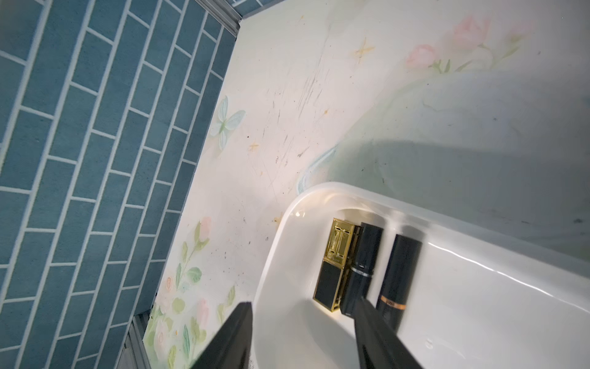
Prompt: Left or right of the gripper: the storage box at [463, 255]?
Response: Right, that's it.

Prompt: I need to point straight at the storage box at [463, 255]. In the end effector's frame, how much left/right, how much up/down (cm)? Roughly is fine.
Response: It's 12 centimetres right and 2 centimetres down in the gripper's frame.

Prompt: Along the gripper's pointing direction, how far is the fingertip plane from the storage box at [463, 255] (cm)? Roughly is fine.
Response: That'd be 6 centimetres.

